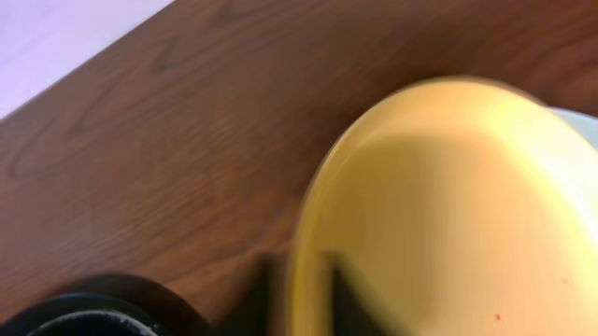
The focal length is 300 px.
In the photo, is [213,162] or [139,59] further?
[139,59]

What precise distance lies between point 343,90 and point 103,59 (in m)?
0.325

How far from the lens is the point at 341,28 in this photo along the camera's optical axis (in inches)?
10.88

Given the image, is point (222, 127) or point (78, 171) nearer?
point (222, 127)

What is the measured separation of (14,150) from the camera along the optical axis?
0.388 meters

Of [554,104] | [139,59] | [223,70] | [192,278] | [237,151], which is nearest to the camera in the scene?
[554,104]

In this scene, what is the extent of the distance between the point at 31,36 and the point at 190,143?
0.241 meters

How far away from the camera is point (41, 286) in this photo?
0.980 feet

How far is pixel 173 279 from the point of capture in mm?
251

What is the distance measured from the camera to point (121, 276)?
0.270m

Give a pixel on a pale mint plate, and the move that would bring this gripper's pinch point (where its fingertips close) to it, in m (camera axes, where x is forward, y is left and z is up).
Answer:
[585,121], offset (0.080, -0.168, 0.061)

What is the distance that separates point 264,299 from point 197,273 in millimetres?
198

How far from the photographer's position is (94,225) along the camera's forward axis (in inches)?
11.84

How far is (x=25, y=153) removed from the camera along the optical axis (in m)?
0.378

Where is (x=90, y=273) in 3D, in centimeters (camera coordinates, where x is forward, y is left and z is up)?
(28.3, 19.4, -10.1)

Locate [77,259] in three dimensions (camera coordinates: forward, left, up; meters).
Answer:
(0.294, 0.215, -0.091)

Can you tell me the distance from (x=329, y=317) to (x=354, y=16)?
0.276 m

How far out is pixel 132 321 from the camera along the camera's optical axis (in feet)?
0.791
